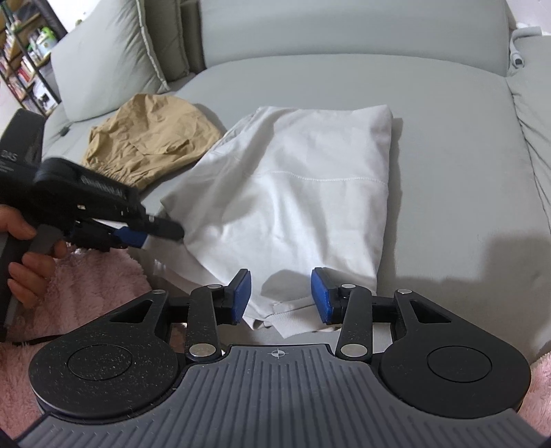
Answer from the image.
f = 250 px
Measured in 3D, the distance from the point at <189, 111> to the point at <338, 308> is 42.0 centimetres.
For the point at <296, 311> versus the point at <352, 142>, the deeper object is the point at <352, 142>.
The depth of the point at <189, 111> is 39.9 centimetres.
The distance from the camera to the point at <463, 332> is 5.8 centimetres.
